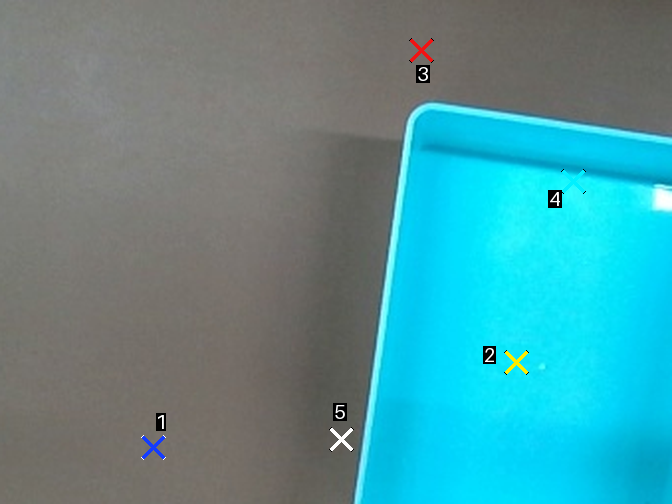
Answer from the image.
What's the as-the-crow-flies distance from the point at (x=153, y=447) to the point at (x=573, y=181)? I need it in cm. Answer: About 36.4 cm, straight-line.
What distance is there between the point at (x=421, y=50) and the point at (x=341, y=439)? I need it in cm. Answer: Somewhere around 28.6 cm.
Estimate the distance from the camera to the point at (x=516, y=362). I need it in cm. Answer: That's 54.9 cm.
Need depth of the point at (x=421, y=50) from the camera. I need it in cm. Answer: Around 55.3 cm.
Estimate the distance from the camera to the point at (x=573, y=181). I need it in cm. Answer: Estimated at 54.6 cm.
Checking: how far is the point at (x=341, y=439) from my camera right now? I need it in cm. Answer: Estimated at 55.9 cm.
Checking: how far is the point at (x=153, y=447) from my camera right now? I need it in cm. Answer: Depth: 56.8 cm.
